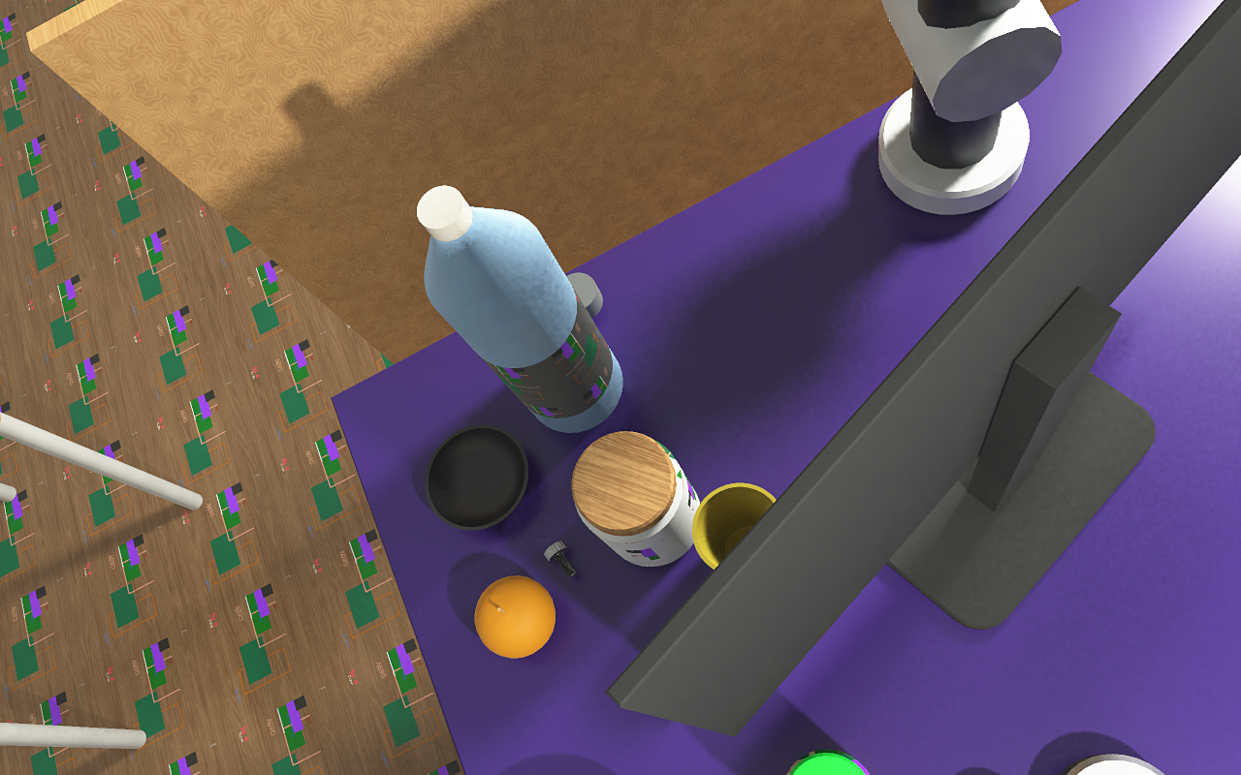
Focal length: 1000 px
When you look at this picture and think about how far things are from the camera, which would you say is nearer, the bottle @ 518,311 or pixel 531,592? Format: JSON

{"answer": "bottle @ 518,311"}

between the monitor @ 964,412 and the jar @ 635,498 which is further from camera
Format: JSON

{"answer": "jar"}

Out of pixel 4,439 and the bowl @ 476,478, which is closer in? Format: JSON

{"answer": "bowl @ 476,478"}

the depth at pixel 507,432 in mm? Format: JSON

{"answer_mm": 861}

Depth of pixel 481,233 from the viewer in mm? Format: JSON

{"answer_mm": 628}

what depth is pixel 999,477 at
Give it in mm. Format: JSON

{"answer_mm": 691}

